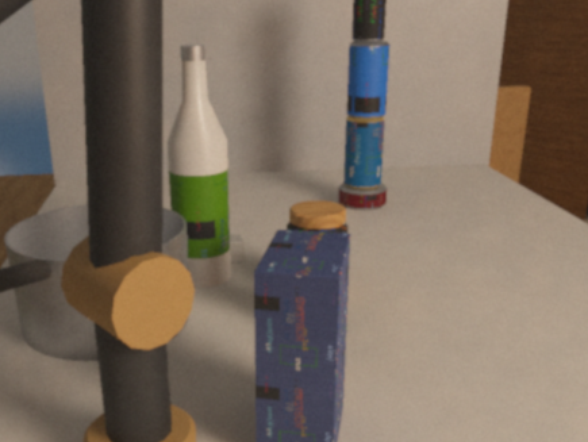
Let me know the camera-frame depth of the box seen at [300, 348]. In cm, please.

approximately 51 centimetres

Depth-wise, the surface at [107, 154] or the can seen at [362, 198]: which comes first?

the surface at [107, 154]

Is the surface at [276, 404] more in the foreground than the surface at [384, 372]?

yes

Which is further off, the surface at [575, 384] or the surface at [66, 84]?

the surface at [66, 84]

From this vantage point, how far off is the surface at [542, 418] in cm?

approximately 62 centimetres

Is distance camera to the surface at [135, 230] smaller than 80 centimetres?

yes

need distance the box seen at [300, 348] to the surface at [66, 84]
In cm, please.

approximately 102 centimetres

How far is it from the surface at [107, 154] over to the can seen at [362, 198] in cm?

approximately 79 centimetres

